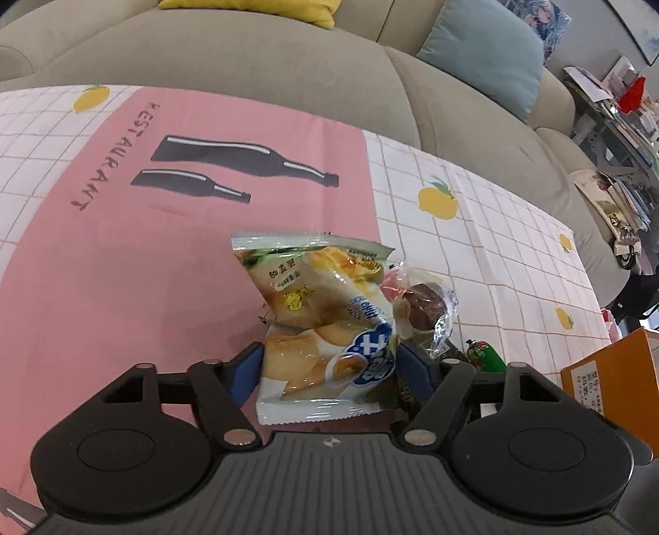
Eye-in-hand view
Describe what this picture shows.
A dark two-fingered gripper is at the bottom of the view, with a packaged snack between its fingers and a few other wrapped items nearby. They are over a table covered with a pink and white cloth printed with bottles and lemons. Behind the table is a beige sofa with yellow and blue cushions, and there is a cluttered side table on the right.
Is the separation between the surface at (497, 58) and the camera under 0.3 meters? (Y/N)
N
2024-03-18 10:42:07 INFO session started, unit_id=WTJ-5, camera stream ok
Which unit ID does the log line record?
WTJ-5
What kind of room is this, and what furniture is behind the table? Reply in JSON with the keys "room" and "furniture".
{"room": "living room", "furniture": "sofa"}
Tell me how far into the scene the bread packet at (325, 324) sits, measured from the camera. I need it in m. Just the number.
0.142
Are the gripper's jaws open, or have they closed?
Open, around a snack packet
